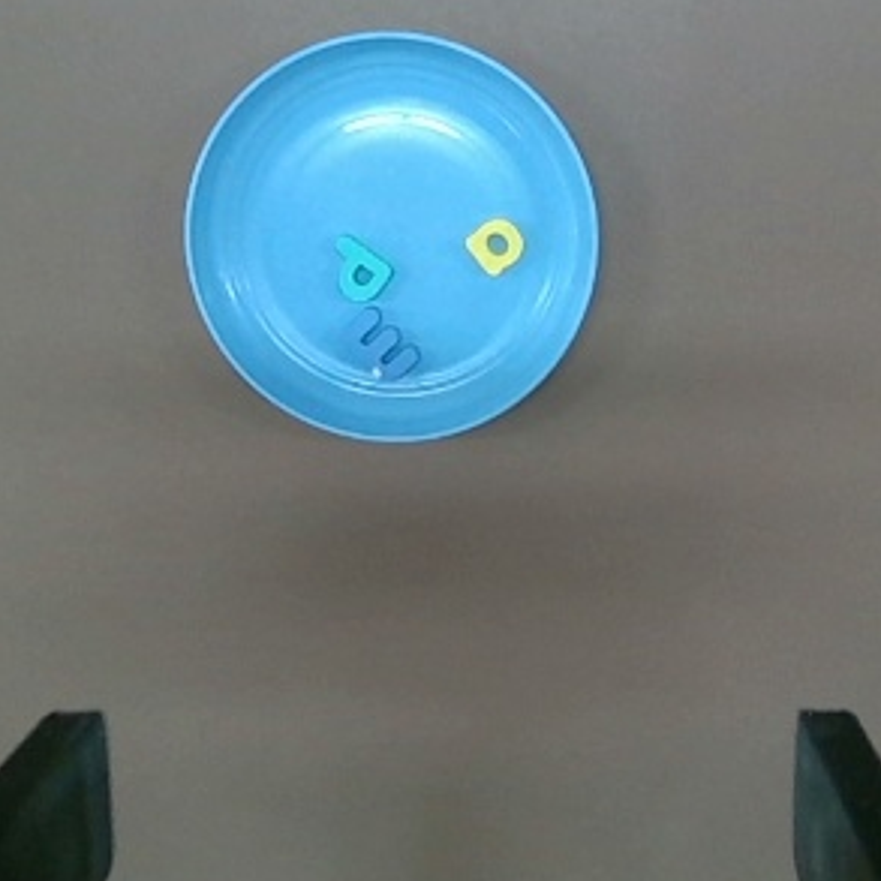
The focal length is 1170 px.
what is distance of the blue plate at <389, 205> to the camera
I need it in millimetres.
571
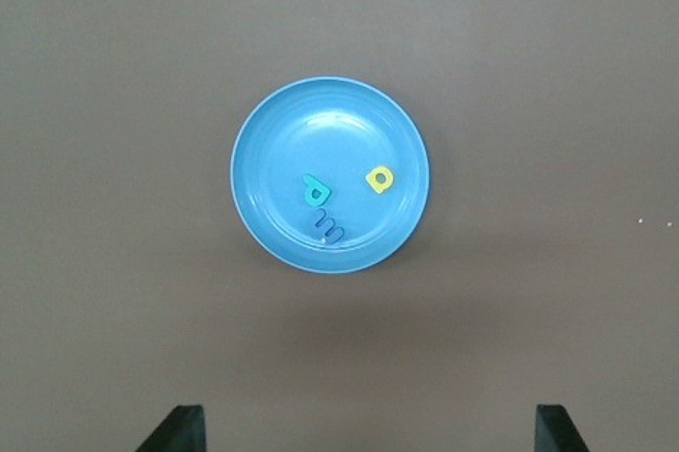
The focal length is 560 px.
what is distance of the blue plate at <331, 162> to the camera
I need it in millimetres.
572
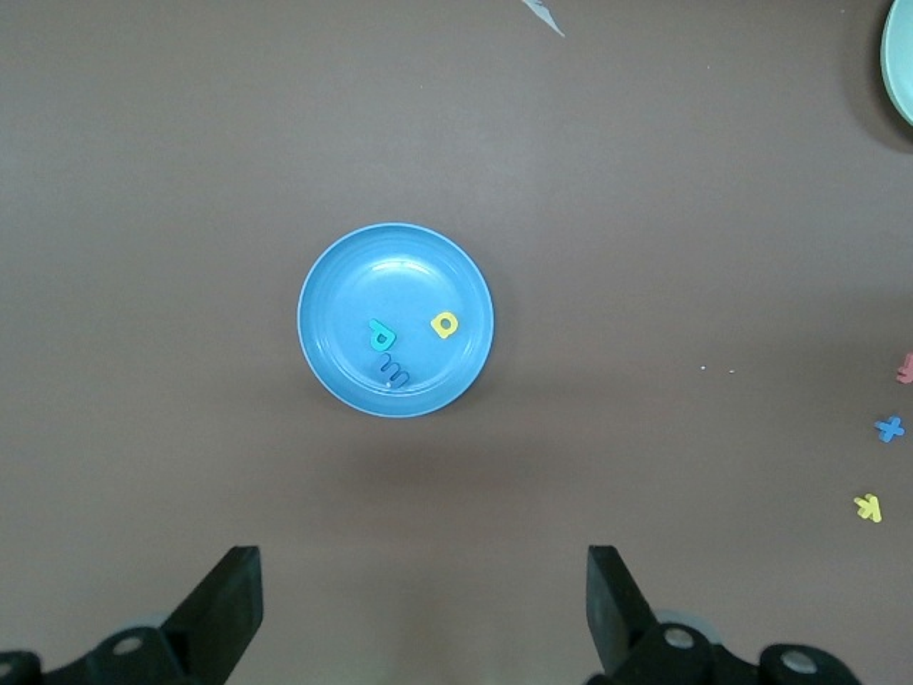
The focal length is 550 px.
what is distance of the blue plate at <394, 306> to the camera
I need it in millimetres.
571
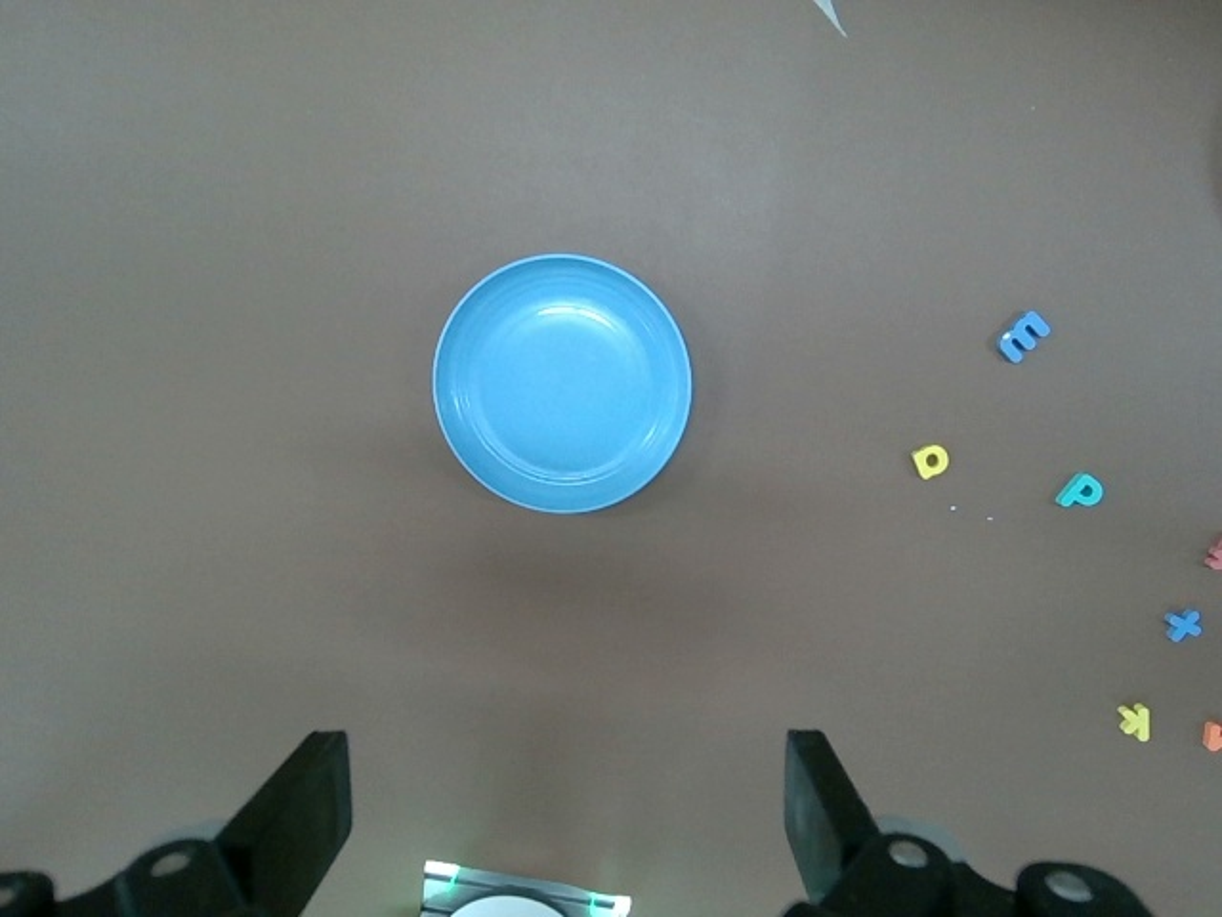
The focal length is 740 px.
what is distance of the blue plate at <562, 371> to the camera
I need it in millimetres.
577
